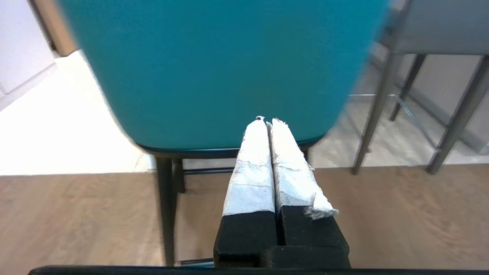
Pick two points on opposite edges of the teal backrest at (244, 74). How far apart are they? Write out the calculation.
Actual span ≈ 33.2 cm
Endpoints: (95, 74), (358, 74)
Span in the image = 358 − 95 = 263 px
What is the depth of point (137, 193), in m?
1.04
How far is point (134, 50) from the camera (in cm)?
25.7
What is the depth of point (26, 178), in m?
1.08
